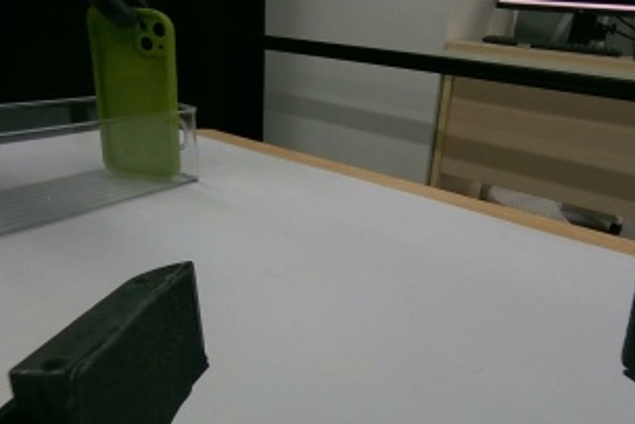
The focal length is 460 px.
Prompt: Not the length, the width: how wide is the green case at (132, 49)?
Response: 7.7 cm.

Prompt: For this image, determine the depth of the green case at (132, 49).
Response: 41.5 cm.

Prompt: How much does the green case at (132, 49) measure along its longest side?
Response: 13.5 cm.

